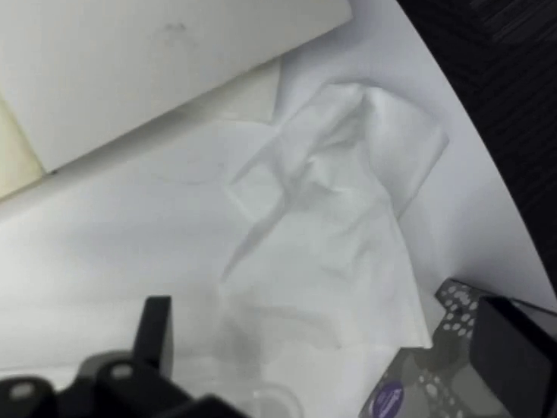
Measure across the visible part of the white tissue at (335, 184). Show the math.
Actual span ≈ 16.6 cm
Edge pixels: (322, 346), (344, 84)
Span in pixels = √((344 − 322)² + (346 − 84)²) = 263 px
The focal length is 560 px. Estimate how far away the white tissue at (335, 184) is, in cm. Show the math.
Depth = focal length × actual span / span in pixels = 560 × 16.6 / 263 = 35.3 cm
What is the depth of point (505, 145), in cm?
116.3
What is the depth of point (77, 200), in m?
0.327
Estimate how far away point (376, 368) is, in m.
0.371
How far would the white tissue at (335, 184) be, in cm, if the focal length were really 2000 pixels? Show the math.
Depth = focal length × actual span / span in pixels = 2000 × 16.6 / 263 = 126.2 cm
